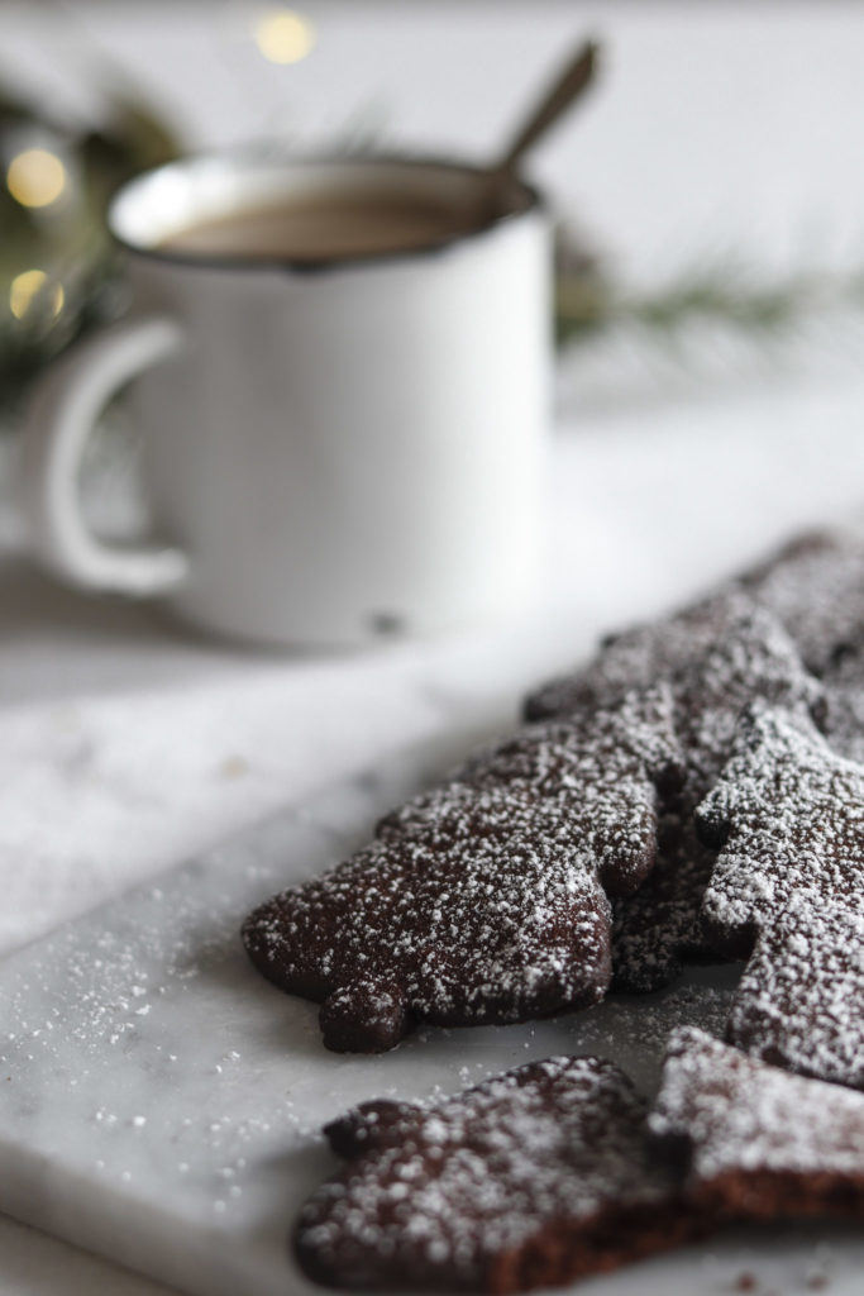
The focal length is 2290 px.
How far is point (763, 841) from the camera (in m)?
0.342
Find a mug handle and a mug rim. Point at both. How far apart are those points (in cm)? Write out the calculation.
Mug handle: pixel (65, 453), depth ≈ 43.0 cm
Mug rim: pixel (313, 161), depth ≈ 46.2 cm
Offset in the image plane ≈ 7.6 cm
Depth offset = 46.2 - 43.0 = 3.2 cm
Distance = sqrt(offset in the image plane^2 + depth offset^2) = sqrt(7.6^2 + 3.2^2) = 8.2 cm
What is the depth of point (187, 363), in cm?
43.1
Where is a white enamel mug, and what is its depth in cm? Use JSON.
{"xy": [314, 414], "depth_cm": 42.6}
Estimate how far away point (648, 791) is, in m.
0.354
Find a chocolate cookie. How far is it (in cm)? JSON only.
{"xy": [481, 884], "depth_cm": 34.3}
